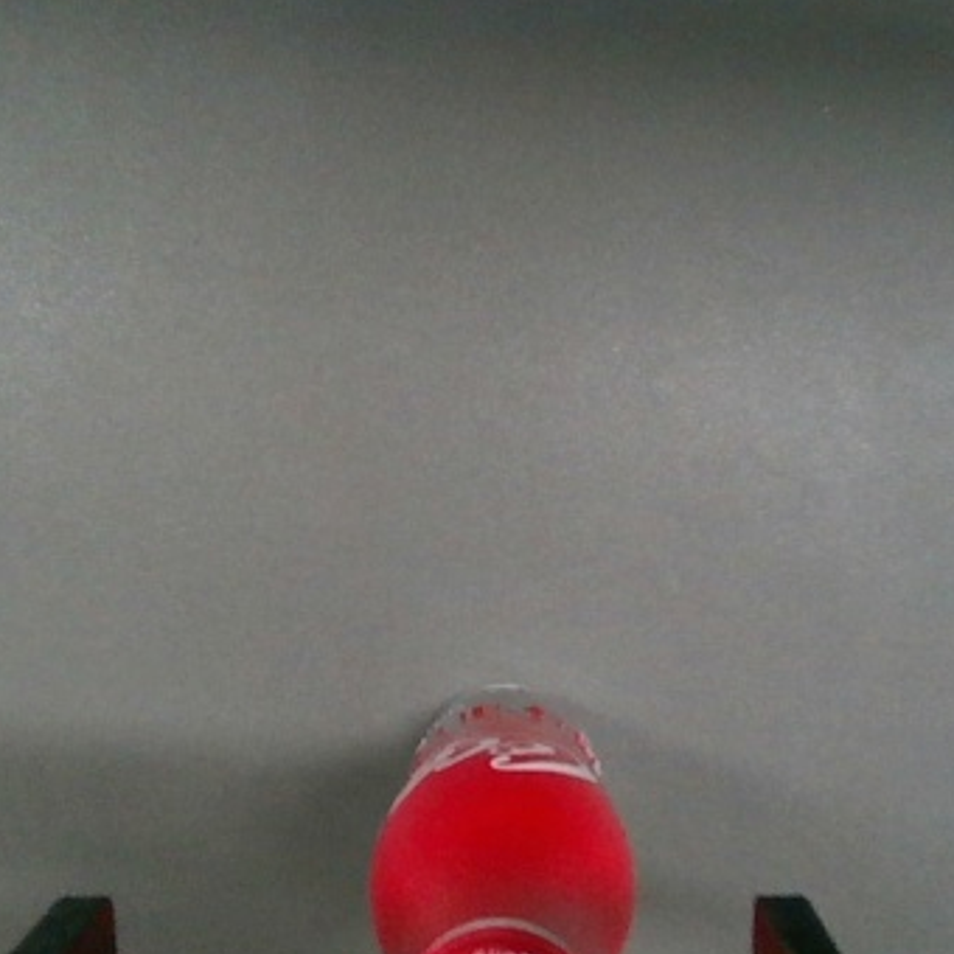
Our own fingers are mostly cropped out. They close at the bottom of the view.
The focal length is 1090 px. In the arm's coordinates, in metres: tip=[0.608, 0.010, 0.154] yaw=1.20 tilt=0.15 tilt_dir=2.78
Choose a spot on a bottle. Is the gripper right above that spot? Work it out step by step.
Bottle: pixel (503, 854)
Spot straight below the gripper: (422, 916)
Offset right in the image ≈ 0.012 m
Offset up in the image ≈ 0.004 m
Image right, in the arm's axes = (cos(yaw), sin(yaw)) = (cos(1.20), sin(1.20)) = (0.362, 0.932)
Image up, in the arm's axes = (-sin(yaw), cos(yaw)) = (-0.932, 0.362)
Move = offset right × image right + offset up × image up = 0.012 × (0.362, 0.932) + 0.004 × (-0.932, 0.362) = (0.001, 0.013) m
New position = tip + move = (0.608, 0.010) + (0.001, 0.013) = (0.609, 0.023) m
Distance to move = √(0.001² + 0.013²) = 0.013 m
Lined up (within 0.02 m)? 0.013 < 0.02, so yes
